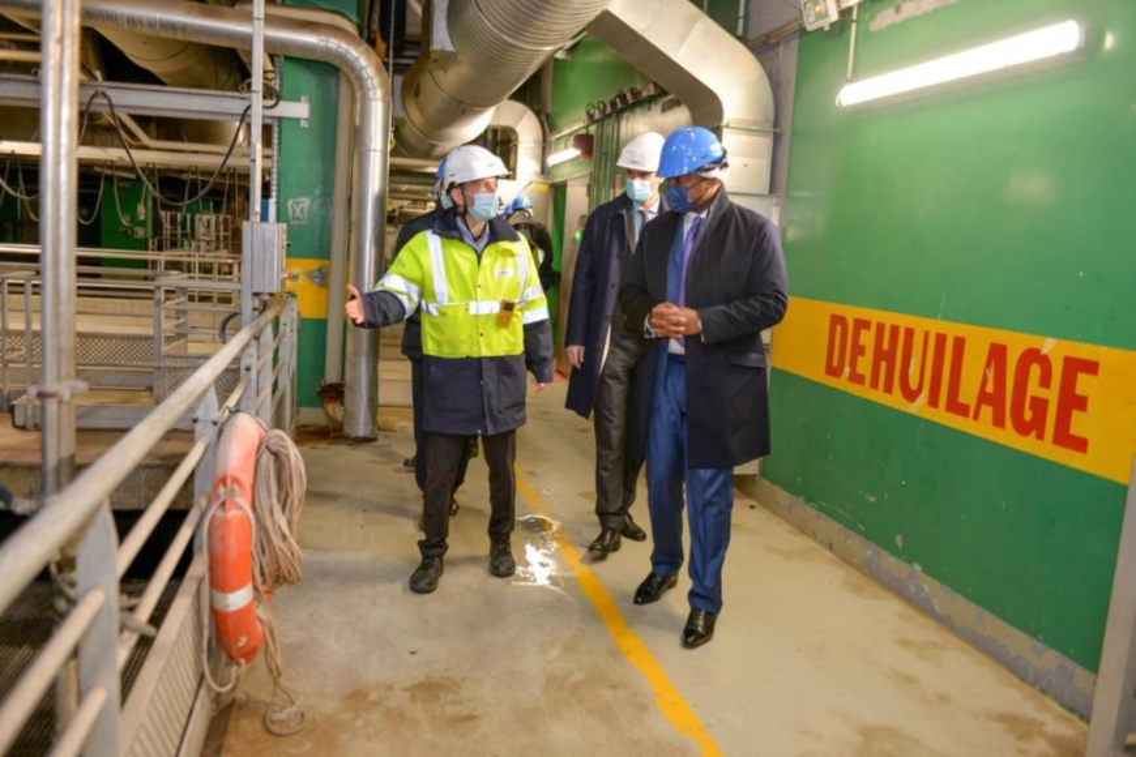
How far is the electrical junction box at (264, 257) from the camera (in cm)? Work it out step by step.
Opposite edges: (265, 221), (263, 294)
Real size ≈ 33.2 cm
Size in the image = √((265 - 263)² + (294 - 221)²) = 73 px
Focal length ≈ 900 px
Depth = focal length · real size / size in the image = 900 · 33.2 / 73 = 409.3 cm
